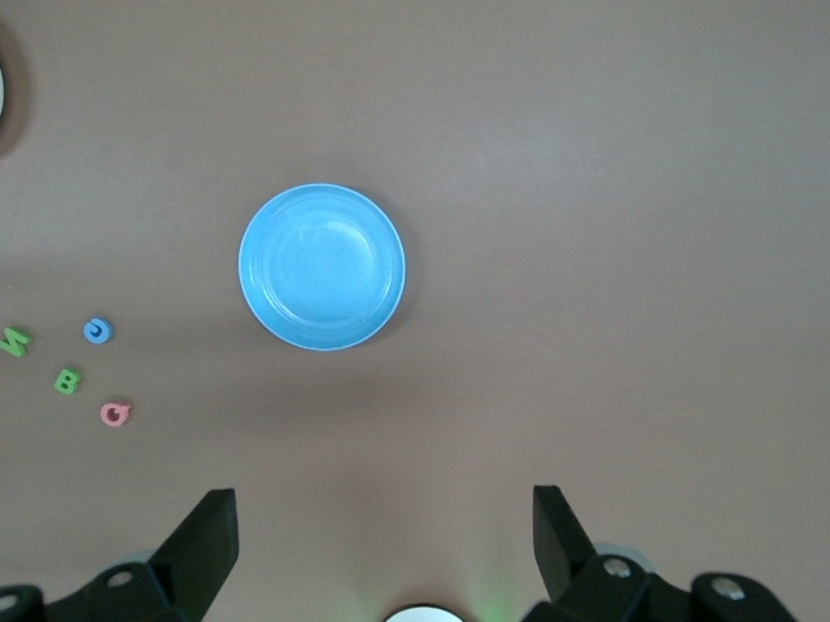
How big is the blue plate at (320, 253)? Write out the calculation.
Actual span ≈ 19.8 cm
Opposite edges: (322, 184), (322, 350)
Span in the image = 350 - 184 = 166 px
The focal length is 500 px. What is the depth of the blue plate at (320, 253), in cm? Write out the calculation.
Depth = focal length × actual span / span in the image = 500 × 19.8 / 166 = 59.6 cm
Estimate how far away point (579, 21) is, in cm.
56.1
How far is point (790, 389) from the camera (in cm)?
62.4
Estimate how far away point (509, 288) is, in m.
0.615
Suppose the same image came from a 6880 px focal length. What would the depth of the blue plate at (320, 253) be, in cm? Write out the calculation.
Depth = focal length × actual span / span in the image = 6880 × 19.8 / 166 = 820.6 cm
